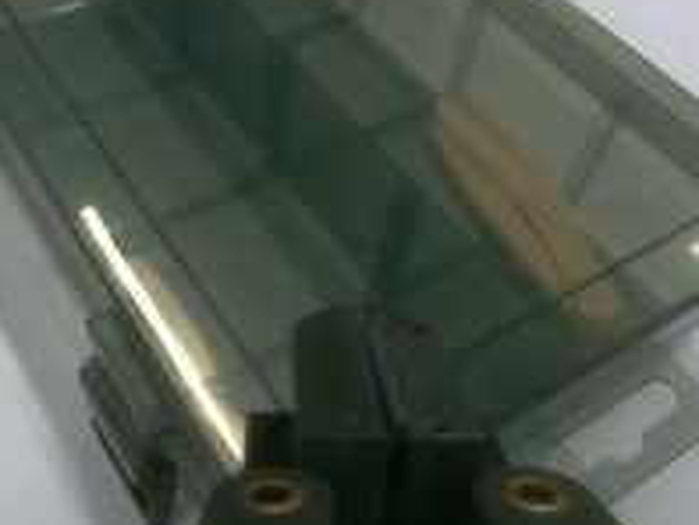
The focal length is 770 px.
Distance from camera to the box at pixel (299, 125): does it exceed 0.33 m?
nope
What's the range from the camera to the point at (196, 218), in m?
0.199 m
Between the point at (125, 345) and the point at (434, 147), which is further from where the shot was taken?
the point at (434, 147)
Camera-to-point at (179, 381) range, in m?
0.109 m
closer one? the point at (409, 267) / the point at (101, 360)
the point at (101, 360)
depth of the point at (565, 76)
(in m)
0.201 m
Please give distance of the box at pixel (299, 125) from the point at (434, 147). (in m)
0.039 m
